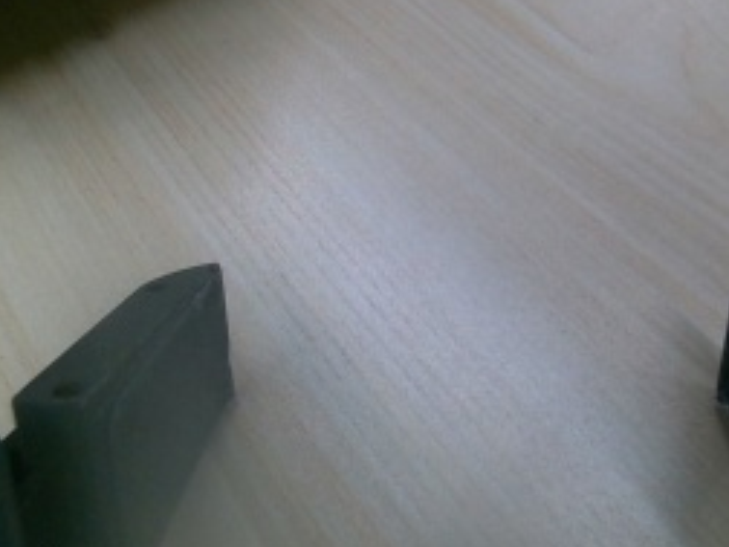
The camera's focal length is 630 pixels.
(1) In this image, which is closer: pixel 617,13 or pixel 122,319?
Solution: Pixel 122,319
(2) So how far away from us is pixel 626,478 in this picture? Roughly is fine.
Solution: 9 centimeters
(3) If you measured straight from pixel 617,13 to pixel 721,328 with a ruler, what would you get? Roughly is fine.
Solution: 8 centimeters
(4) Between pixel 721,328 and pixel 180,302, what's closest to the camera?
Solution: Pixel 180,302
